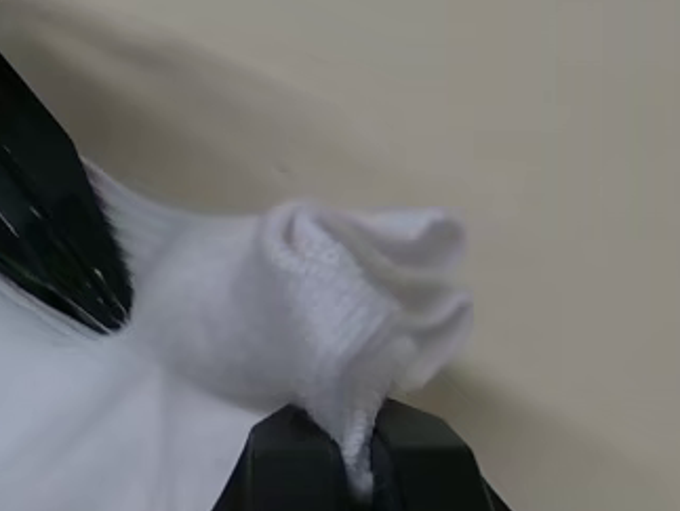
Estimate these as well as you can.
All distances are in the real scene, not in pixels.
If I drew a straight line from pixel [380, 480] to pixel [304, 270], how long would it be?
Roughly 2.6 centimeters.
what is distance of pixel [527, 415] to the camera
Roughly 15.7 centimeters.
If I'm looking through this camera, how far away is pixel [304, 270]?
Roughly 9.1 centimeters.
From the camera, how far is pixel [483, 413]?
Roughly 15.7 centimeters.
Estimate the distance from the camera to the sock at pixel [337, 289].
Roughly 8.9 centimeters.
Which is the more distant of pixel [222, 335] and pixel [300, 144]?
Pixel [300, 144].
